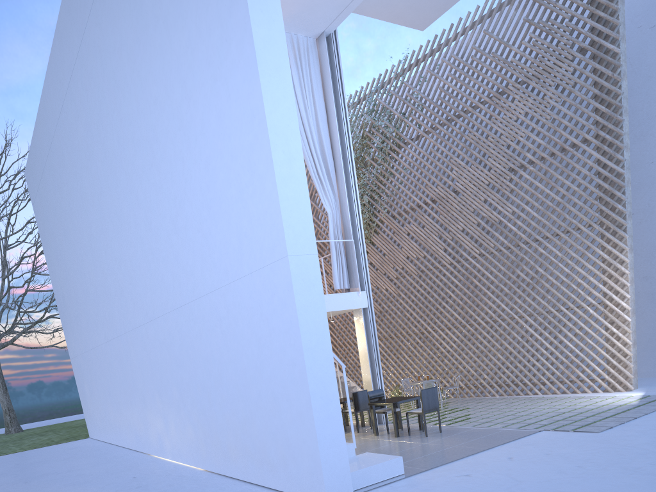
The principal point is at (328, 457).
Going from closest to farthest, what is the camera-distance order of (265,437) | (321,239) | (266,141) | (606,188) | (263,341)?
1. (266,141)
2. (263,341)
3. (265,437)
4. (606,188)
5. (321,239)

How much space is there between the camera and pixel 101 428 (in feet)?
27.0

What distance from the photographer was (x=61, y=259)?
25.3 ft

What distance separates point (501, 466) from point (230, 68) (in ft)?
8.91

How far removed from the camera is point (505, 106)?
5563 mm

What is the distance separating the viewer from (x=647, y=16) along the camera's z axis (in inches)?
209

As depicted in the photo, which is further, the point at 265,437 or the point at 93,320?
the point at 93,320

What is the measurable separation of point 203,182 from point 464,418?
3.15 metres

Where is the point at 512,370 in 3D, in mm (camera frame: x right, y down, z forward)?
(2209, -1044, 6301)

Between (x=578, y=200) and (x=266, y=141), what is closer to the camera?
(x=266, y=141)

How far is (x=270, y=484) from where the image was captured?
363cm

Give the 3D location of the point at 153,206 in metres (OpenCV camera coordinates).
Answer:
(-1.39, -2.00, 4.20)

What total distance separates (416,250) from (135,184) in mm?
3708

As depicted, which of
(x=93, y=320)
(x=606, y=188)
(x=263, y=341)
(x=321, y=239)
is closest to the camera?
(x=263, y=341)

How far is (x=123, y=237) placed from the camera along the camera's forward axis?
16.4ft

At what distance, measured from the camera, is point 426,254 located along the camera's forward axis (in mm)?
6749

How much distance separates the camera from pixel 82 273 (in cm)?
677

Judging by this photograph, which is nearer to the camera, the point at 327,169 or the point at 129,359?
the point at 327,169

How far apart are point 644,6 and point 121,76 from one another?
17.0ft

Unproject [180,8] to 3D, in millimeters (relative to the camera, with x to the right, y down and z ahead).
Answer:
(-867, -2642, 3095)

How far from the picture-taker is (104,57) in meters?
4.30

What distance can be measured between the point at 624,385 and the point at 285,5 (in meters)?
4.70

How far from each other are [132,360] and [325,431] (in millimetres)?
3621
